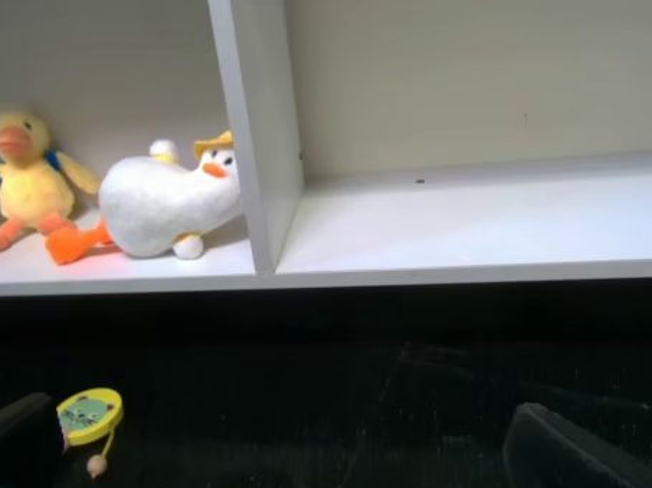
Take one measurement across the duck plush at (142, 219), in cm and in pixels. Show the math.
Real size ≈ 7.5 cm
Opposite edges: (134, 158), (148, 255)
Size in pixels = √((148 - 134)² + (255 - 158)²) = 98 px
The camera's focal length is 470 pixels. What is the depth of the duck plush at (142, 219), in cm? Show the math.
Depth = focal length × real size / size in pixels = 470 × 7.5 / 98 = 36.0 cm
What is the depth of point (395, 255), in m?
0.327
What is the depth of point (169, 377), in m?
0.381
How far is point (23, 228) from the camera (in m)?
0.427
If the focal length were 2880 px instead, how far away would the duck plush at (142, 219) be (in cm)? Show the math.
Depth = focal length × real size / size in pixels = 2880 × 7.5 / 98 = 220.4 cm
